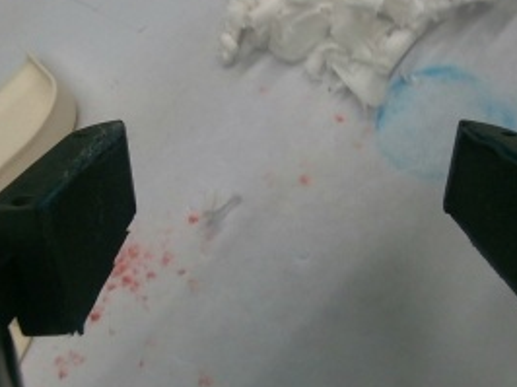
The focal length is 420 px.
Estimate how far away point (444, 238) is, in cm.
13.0
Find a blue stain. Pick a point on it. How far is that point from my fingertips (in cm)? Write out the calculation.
Where the fingertips would meet: at (287, 155), depth ≈ 10.8 cm
Blue stain: at (438, 96), depth ≈ 15.6 cm
Ahead = object depth - fingertip depth = 15.6 - 10.8 = 4.8 cm
Right of the fingertips ≈ 5.8 cm
Down from the fingertips ≈ -2.4 cm
Straight-line distance = sqrt(ahead^2 + right^2 + down^2) = sqrt(4.8^2 + 5.8^2 + (-2.4)^2) = 7.9 cm
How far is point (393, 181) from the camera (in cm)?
14.5
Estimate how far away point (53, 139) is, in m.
0.21
